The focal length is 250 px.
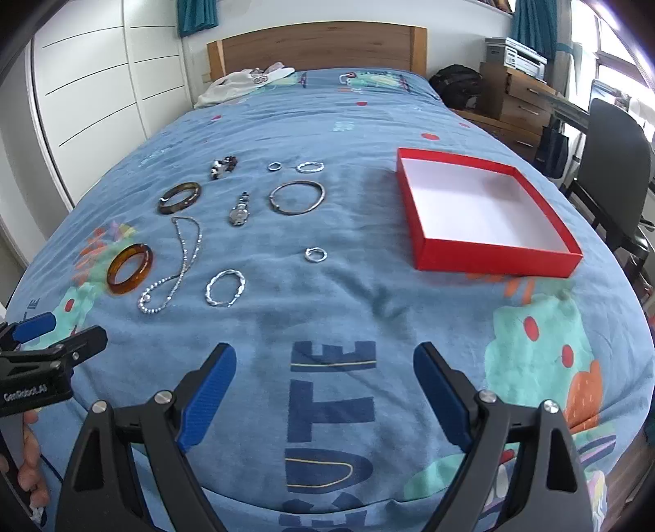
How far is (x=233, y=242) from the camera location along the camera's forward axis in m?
0.26

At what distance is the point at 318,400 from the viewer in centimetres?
15.1

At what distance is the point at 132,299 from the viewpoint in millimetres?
215

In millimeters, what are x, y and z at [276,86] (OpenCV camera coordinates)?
(-265, -1039, 1082)

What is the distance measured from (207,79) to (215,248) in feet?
6.79

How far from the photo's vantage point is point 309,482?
11.9 cm

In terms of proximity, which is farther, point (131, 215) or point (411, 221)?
point (131, 215)

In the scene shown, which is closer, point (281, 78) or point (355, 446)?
point (355, 446)

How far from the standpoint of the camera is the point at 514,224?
0.26 meters

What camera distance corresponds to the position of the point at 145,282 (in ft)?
0.76

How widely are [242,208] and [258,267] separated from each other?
0.353ft

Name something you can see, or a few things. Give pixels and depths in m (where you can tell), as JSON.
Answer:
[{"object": "dark chair", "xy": [614, 164]}, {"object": "black bag", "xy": [457, 90], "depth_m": 1.110}, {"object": "red box", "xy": [483, 213], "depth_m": 0.271}, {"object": "wooden headboard", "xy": [315, 45]}]

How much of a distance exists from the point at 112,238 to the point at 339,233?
35.6cm

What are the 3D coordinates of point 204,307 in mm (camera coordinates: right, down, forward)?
(-106, 29, 204)

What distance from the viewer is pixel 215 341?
7.17 inches

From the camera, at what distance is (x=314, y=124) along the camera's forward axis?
1.743 feet

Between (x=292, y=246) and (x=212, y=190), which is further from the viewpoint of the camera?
(x=212, y=190)

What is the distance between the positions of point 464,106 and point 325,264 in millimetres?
1755
